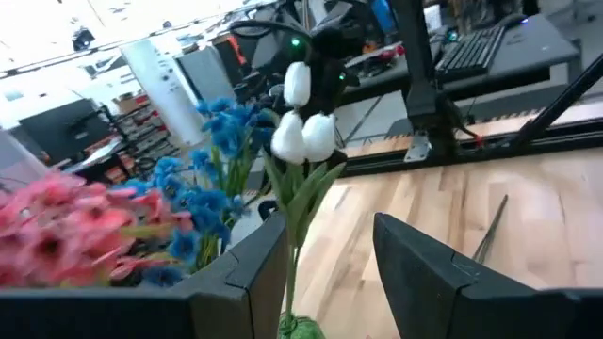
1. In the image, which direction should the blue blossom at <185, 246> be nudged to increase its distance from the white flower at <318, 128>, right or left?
Left.
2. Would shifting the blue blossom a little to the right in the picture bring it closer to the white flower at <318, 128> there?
Yes.
